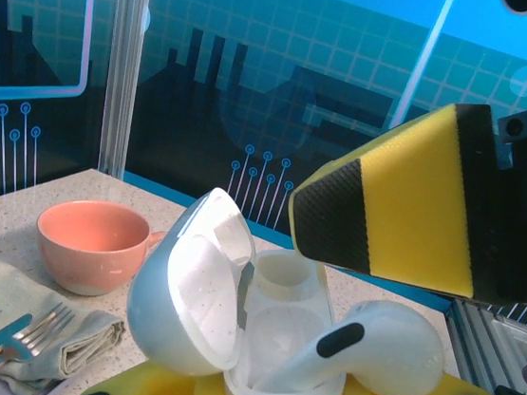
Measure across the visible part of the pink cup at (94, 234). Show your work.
True size ~ 11.5 cm
Endpoints: (58, 283), (117, 204)
Size in pixels = sqrt((117 - 58)**2 + (283 - 204)**2) = 99 px
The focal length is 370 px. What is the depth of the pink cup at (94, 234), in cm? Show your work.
Depth = focal length * true size / size in pixels = 370 * 11.5 / 99 = 43.0 cm
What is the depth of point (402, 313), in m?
0.069
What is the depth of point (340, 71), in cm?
60.9
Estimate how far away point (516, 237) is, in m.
0.111
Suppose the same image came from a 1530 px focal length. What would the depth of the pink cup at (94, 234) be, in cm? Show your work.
Depth = focal length * true size / size in pixels = 1530 * 11.5 / 99 = 177.7 cm
